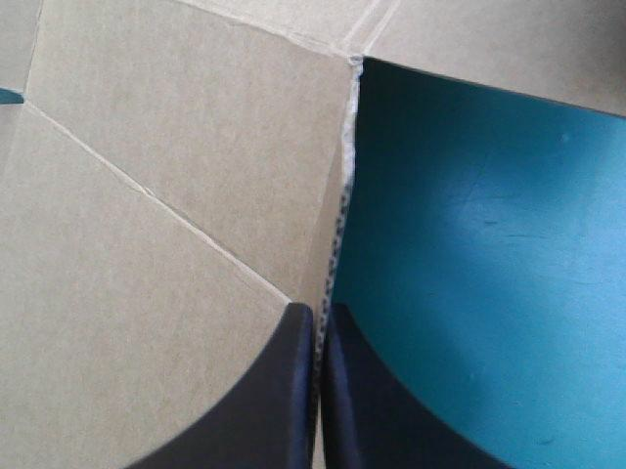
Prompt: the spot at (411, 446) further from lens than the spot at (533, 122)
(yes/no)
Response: No

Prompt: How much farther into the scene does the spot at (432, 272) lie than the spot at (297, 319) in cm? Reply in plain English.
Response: Roughly 16.1 cm.

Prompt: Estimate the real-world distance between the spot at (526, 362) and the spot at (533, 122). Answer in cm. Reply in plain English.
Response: Somewhere around 12.4 cm.

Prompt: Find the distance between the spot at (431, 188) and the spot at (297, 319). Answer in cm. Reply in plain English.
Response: Estimated: 18.3 cm.

